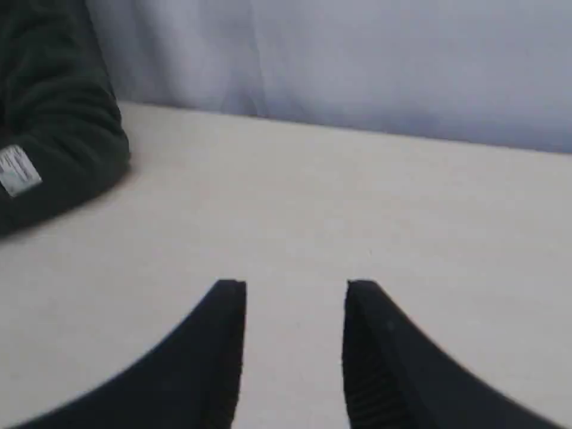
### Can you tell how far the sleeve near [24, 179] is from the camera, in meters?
Roughly 0.590 meters.

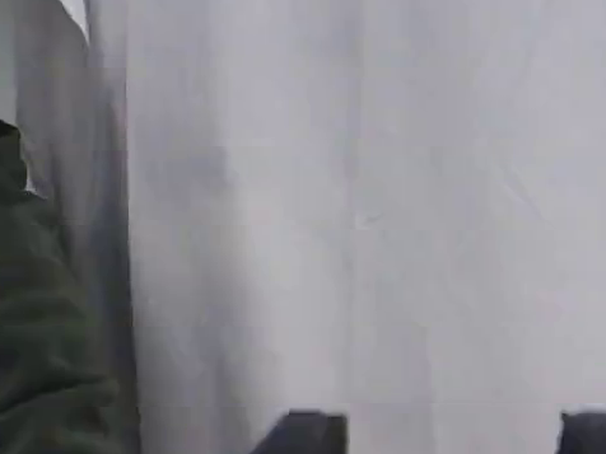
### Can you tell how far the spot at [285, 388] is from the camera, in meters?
Roughly 0.910 meters.

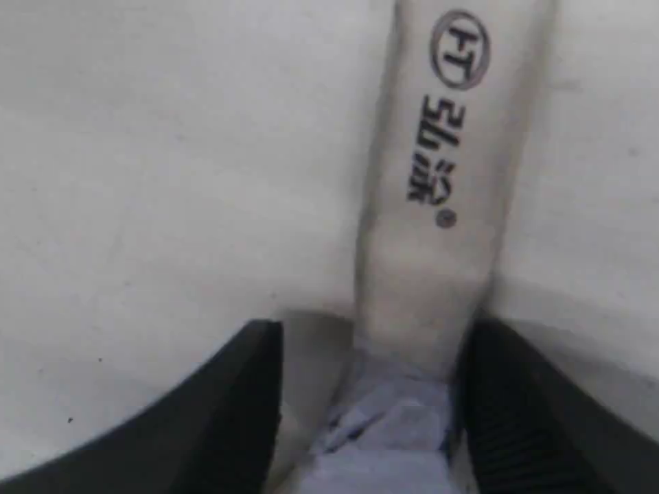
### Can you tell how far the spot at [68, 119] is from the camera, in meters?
Roughly 0.127 meters.

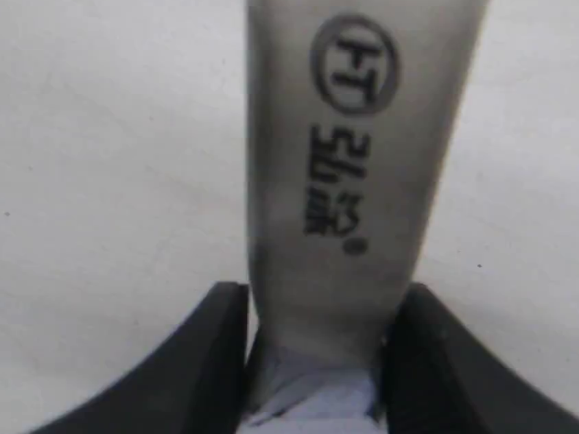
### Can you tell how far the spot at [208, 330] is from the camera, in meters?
Roughly 0.095 meters.

